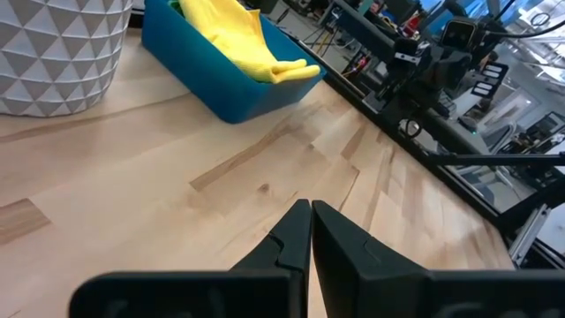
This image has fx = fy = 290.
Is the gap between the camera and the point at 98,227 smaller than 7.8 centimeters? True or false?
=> False.
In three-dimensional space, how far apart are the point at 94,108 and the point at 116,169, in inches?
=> About 2.4 inches.
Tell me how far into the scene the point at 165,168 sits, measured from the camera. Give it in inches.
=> About 8.2 inches.
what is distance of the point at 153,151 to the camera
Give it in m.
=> About 0.212 meters.
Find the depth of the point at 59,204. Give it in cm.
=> About 15.6 centimeters.
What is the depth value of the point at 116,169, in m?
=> About 0.187 meters.
